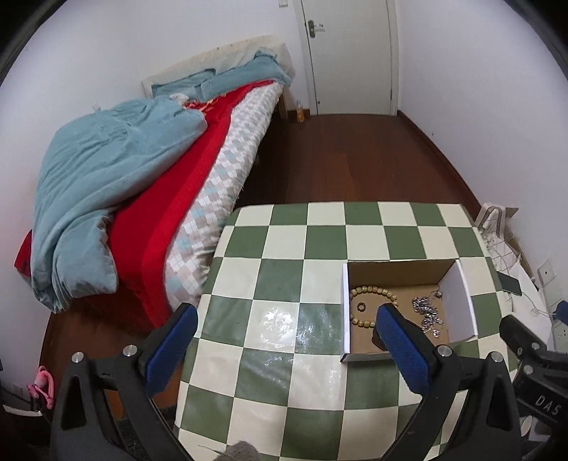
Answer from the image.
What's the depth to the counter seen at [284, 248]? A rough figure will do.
~393 millimetres
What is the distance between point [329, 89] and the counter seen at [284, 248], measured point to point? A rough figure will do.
~2041 millimetres
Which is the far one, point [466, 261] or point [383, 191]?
Point [383, 191]
